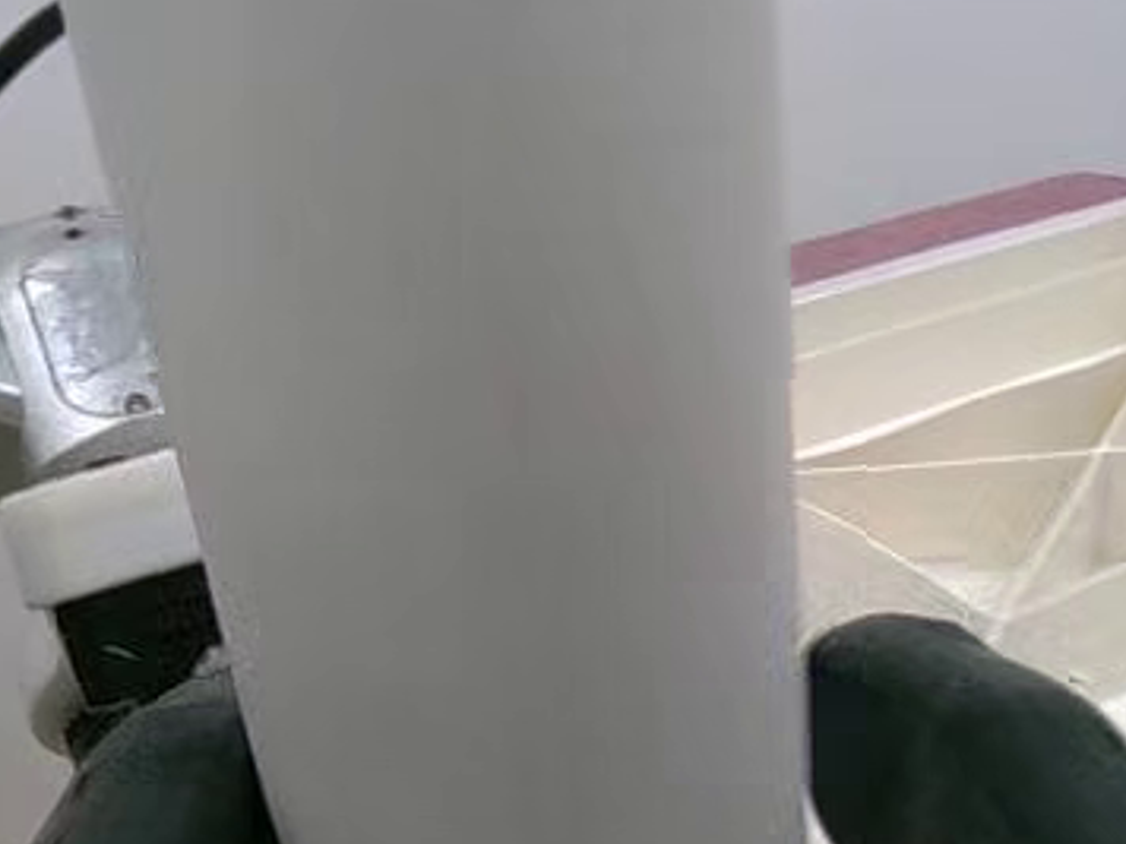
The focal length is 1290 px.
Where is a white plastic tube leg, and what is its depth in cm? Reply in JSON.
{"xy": [438, 128], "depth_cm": 5.8}
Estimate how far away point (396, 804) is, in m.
0.07
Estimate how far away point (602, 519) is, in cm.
6.5
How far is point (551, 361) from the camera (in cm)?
6.2
